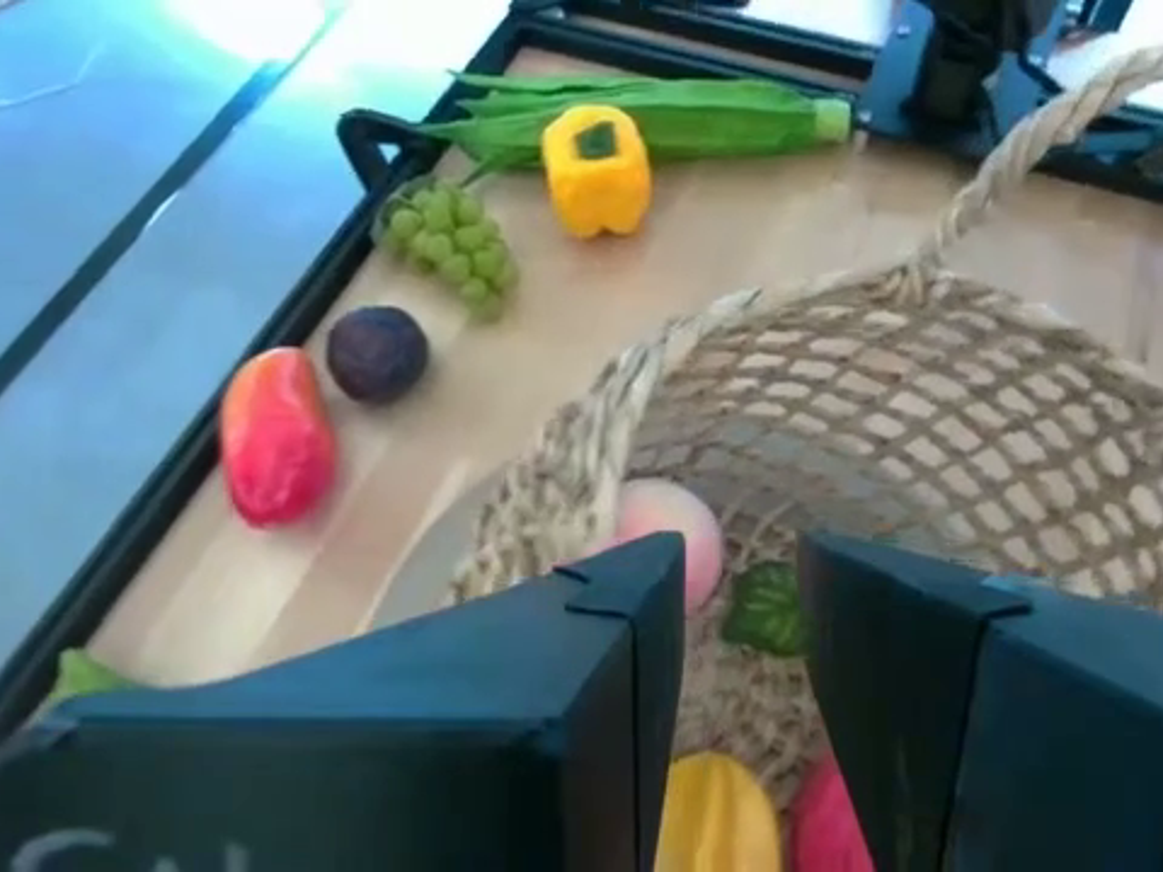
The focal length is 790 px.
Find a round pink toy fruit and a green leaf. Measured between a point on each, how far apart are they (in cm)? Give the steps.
Round pink toy fruit: at (829, 836), depth ≈ 33.7 cm
Green leaf: at (764, 621), depth ≈ 42.4 cm
Offset across the image ≈ 7.6 cm
Depth offset = 42.4 - 33.7 = 8.7 cm
Distance = sqrt(offset across the image^2 + depth offset^2) = sqrt(7.6^2 + 8.7^2) = 11.6 cm
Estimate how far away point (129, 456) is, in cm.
146.4
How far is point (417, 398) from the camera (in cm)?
53.3
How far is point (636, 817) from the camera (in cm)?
6.7
